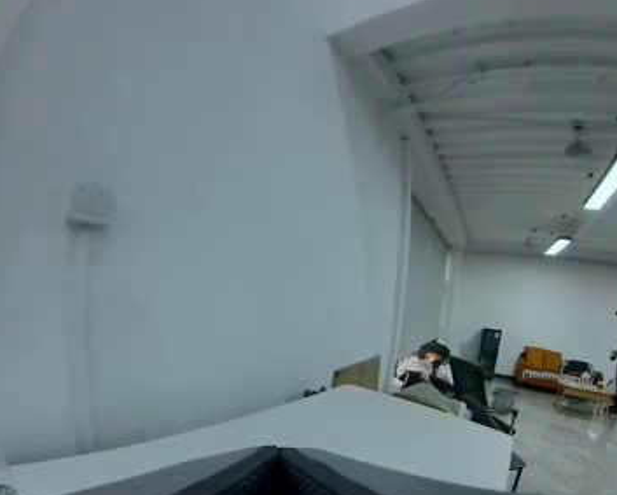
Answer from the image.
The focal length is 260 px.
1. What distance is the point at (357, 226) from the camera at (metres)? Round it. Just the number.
1.37
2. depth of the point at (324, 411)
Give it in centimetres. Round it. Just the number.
64
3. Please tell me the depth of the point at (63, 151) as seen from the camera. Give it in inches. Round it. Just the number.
16
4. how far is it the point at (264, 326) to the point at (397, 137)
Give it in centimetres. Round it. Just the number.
176
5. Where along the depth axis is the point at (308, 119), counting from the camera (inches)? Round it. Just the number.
42
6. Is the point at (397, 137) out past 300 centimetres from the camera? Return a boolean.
False
